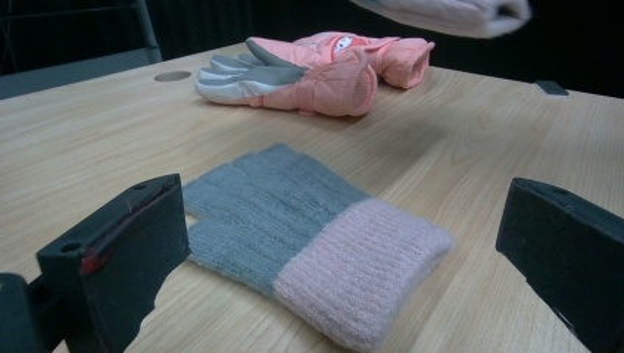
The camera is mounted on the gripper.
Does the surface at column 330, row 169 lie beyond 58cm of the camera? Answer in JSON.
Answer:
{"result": false}
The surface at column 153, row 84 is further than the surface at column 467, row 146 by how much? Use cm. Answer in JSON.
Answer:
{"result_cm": 15.2}
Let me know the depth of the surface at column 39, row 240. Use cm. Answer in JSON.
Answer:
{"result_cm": 18.4}
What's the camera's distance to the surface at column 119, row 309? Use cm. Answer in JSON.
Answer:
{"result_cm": 6.2}
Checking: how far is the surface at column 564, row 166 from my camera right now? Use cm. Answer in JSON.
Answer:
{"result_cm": 23.7}
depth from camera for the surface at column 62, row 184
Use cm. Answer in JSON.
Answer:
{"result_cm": 23.2}
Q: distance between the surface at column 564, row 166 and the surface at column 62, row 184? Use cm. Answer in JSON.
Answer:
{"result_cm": 37.2}
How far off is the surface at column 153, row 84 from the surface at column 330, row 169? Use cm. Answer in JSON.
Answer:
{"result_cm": 30.7}
